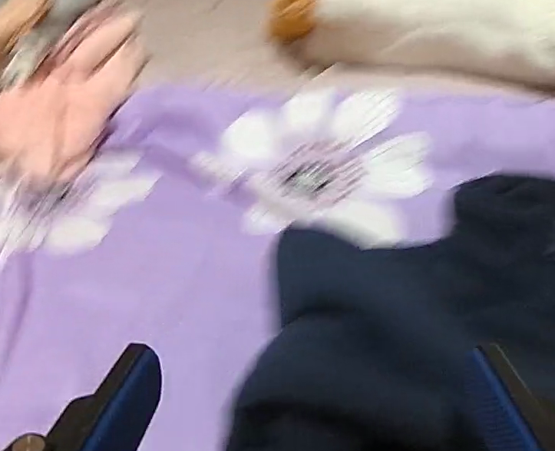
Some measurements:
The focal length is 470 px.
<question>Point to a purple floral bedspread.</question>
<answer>[26, 307]</answer>
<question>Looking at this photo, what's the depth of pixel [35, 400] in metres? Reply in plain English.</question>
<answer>From where the picture was taken, pixel [35, 400] is about 0.272 m away.</answer>
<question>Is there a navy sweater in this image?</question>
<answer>yep</answer>
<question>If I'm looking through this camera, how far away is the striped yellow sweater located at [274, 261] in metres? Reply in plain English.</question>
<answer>I don't see the striped yellow sweater anywhere in the frame.</answer>
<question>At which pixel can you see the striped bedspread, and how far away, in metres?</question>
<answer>This photo doesn't show any striped bedspread.</answer>
